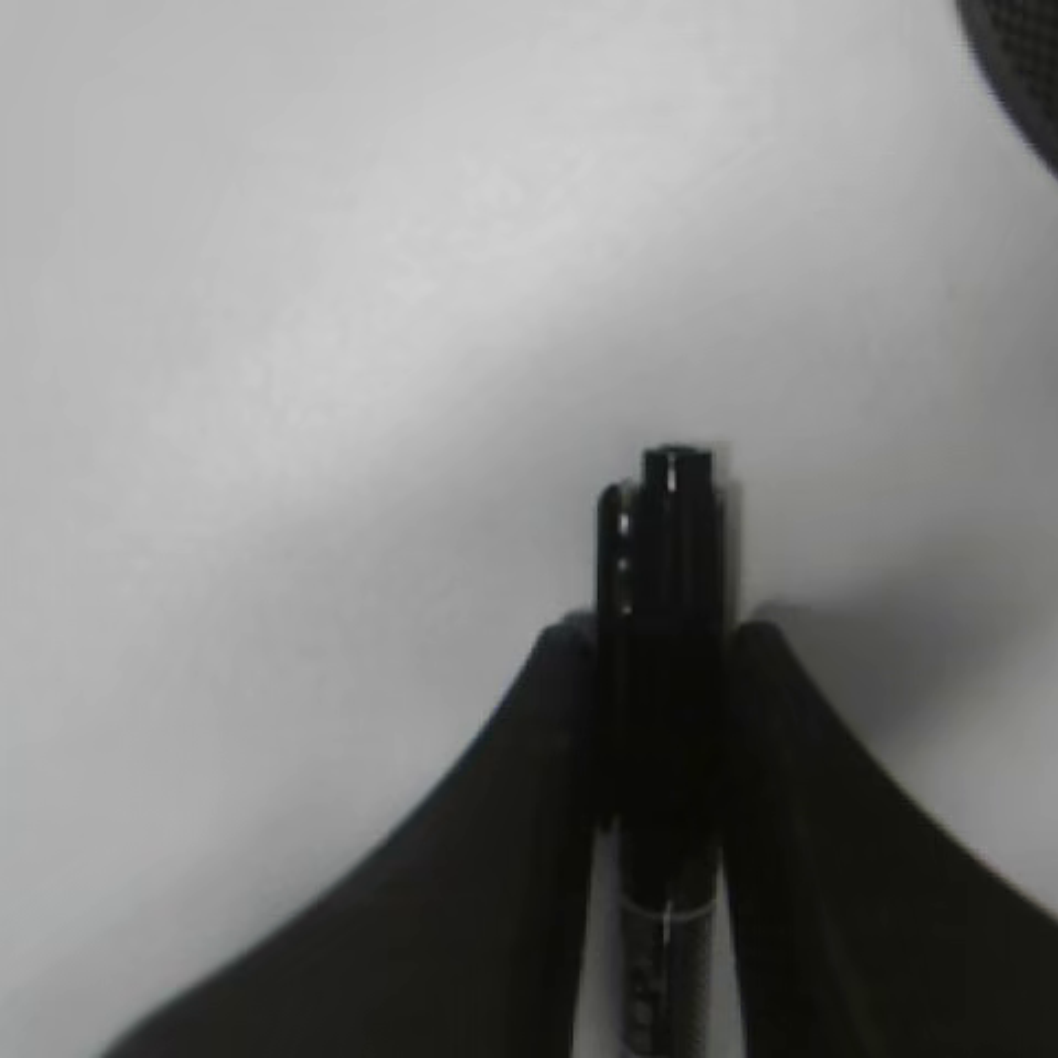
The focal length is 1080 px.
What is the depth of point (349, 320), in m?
0.112
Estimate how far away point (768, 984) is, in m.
0.092
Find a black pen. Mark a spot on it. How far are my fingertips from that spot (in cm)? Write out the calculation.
Where the fingertips would meet: pixel (664, 714), depth ≈ 12.1 cm
Black pen: pixel (662, 523), depth ≈ 10.9 cm
Forward = object depth - fingertip depth = 10.9 - 12.1 = -1.2 cm
Right of the fingertips ≈ 0.0 cm
Down from the fingertips ≈ -2.2 cm
Distance = sqrt(forward^2 + right^2 + down^2) = sqrt((-1.2)^2 + 0.0^2 + (-2.2)^2) = 2.5 cm
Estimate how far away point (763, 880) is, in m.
0.091
